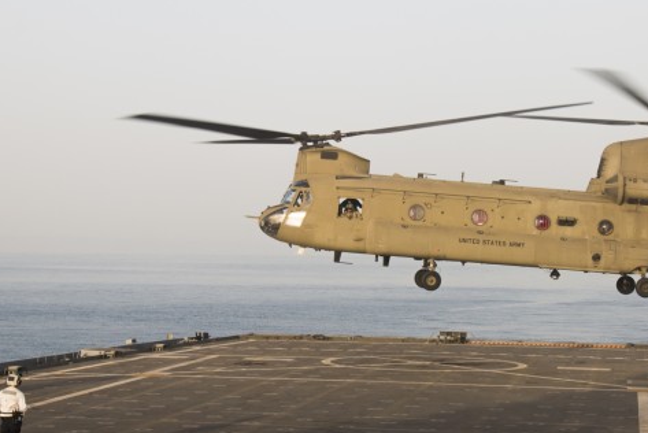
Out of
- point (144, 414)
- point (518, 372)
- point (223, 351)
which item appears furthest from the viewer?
point (223, 351)

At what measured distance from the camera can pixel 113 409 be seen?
33.0 meters

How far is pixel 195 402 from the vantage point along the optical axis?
34767 millimetres

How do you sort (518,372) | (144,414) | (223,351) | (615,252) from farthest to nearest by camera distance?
(223,351) → (518,372) → (615,252) → (144,414)

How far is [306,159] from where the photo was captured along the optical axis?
38.3m

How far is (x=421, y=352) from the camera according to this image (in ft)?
176

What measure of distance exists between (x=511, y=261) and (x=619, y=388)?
6.85m

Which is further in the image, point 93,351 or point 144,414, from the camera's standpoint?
point 93,351

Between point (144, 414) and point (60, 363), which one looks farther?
point (60, 363)

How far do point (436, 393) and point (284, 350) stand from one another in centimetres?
1941

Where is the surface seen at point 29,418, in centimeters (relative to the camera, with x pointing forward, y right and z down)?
(3098, -878, 603)

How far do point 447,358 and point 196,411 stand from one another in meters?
20.6

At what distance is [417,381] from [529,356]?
43.0 ft

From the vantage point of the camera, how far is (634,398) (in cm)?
3689

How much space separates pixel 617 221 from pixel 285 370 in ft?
51.4

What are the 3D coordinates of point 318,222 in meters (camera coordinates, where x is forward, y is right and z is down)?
(37.80, -0.20, 0.23)

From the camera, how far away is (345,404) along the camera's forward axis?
1349 inches

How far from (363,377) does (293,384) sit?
3793 millimetres

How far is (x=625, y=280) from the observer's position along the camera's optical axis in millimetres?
39973

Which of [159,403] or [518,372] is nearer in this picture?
[159,403]

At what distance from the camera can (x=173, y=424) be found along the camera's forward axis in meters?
30.1

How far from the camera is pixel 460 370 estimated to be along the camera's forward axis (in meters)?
45.1

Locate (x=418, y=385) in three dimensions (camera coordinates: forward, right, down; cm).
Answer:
(3950, 363, 650)
